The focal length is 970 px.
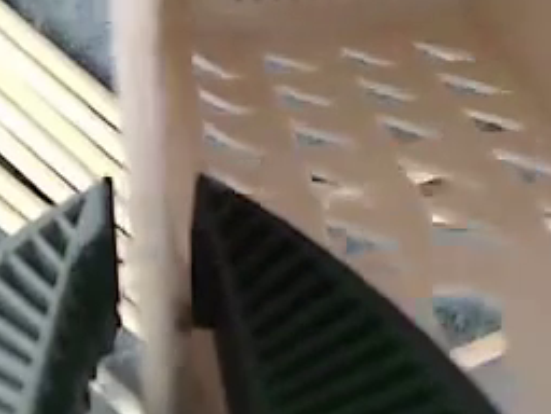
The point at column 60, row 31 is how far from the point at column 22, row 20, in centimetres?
The point at column 22, row 20 and the point at column 60, row 31 sit about 1.0 centimetres from each other.
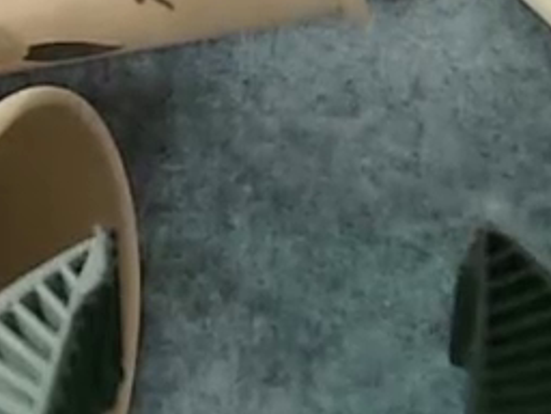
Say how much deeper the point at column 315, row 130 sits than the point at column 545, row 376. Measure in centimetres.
Depth-wise, the point at column 315, row 130 exceeds the point at column 545, row 376 by 6.3 centimetres.
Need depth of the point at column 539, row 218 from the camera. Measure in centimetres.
Measured from the camera, the point at column 539, row 218 is 16.5 centimetres away.
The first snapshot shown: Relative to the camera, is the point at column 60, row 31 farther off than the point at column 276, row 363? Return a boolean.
true
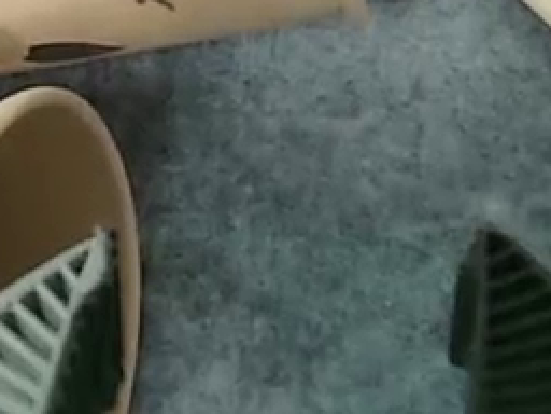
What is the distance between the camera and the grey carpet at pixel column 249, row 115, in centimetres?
From the viewpoint of this photo, the grey carpet at pixel column 249, row 115 is 17.0 centimetres away.
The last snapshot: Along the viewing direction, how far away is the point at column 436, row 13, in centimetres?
Looking through the camera, the point at column 436, row 13 is about 17.1 centimetres away.
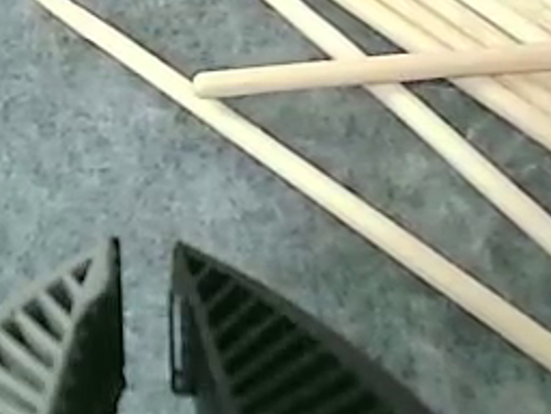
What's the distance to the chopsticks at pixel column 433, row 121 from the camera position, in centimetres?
The chopsticks at pixel column 433, row 121 are at a depth of 19.3 centimetres.
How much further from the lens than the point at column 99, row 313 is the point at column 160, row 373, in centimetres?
The difference in camera distance, the point at column 160, row 373 minus the point at column 99, row 313, is 6.3 centimetres.
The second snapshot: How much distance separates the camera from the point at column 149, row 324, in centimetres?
The point at column 149, row 324 sits 16.6 centimetres from the camera.
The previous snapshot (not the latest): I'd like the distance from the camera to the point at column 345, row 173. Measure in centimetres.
The picture puts the point at column 345, row 173 at a depth of 16.8 centimetres.
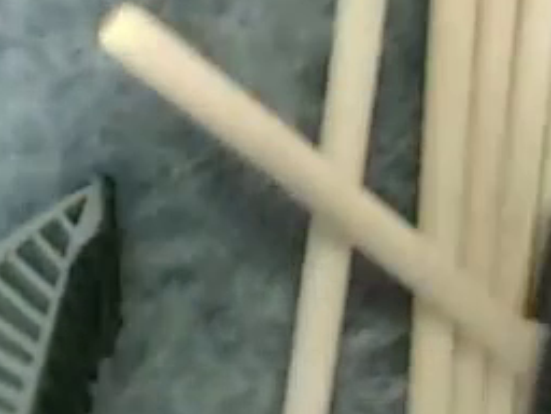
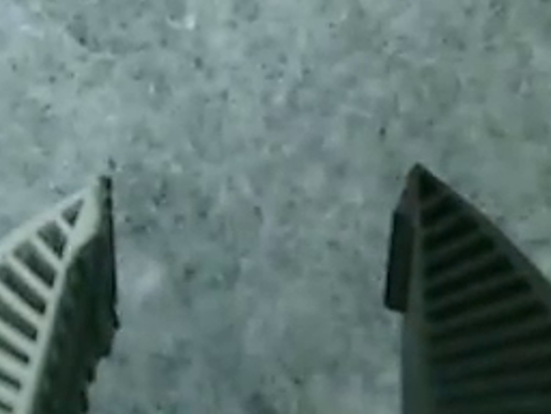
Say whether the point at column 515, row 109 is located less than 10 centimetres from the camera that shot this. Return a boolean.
false
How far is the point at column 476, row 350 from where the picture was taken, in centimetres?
The scene depth at the point at column 476, row 350 is 9.9 centimetres.
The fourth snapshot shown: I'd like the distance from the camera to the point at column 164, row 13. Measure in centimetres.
The point at column 164, row 13 is at a depth of 21.2 centimetres.
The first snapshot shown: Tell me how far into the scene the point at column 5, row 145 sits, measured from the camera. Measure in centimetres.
Along the camera's viewing axis, the point at column 5, row 145 is 23.4 centimetres out.
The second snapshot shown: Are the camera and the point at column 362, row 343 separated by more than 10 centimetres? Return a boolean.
true
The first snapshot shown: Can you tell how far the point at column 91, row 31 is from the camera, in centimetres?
The distance between the camera and the point at column 91, row 31 comes out to 23.5 centimetres.
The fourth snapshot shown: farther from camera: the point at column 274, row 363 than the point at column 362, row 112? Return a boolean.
false
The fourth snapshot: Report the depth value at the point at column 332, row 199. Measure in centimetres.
The point at column 332, row 199 lies at roughly 18.8 centimetres from the camera.
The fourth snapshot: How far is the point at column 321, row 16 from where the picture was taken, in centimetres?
Relative to the camera, the point at column 321, row 16 sits at a depth of 20.9 centimetres.
